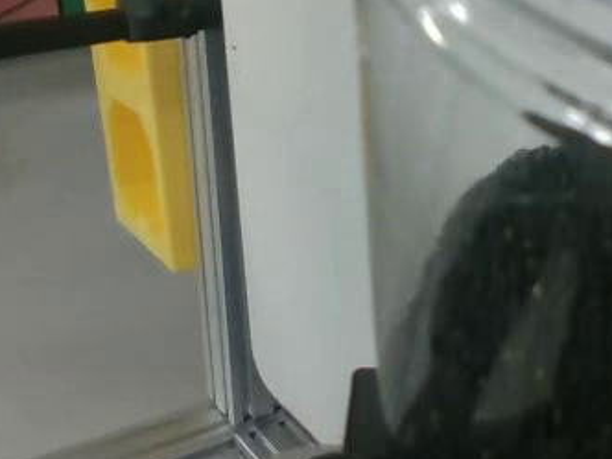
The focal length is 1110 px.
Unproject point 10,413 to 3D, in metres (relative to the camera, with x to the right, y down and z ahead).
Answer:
(-0.288, 0.180, 1.116)

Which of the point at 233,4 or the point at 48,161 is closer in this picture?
the point at 233,4

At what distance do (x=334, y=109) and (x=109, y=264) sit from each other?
0.83m

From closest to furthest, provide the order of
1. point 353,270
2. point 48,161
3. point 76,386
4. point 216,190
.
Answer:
point 353,270, point 216,190, point 76,386, point 48,161

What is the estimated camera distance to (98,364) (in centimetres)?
117.7

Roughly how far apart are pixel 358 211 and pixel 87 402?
1.980 feet

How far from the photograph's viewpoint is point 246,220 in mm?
736

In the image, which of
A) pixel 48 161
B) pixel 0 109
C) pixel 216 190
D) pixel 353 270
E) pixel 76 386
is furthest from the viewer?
pixel 0 109

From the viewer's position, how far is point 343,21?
0.56 m

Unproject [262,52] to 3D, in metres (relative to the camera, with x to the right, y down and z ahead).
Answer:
(-0.025, -0.103, 0.651)

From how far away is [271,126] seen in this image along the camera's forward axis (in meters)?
0.67

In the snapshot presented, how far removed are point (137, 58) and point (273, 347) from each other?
290 millimetres

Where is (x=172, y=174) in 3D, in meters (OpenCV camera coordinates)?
(-0.109, -0.045, 0.917)

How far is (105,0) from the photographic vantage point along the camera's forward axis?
0.96 metres

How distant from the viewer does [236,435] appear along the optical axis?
951 mm

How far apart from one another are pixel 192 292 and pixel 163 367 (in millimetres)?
147

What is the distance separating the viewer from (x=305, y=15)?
1.946 ft

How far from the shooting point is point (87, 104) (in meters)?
1.91

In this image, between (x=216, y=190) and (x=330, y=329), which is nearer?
(x=330, y=329)

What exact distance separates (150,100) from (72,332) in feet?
1.40

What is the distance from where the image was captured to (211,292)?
0.93 meters

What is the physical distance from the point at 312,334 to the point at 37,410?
0.52 metres
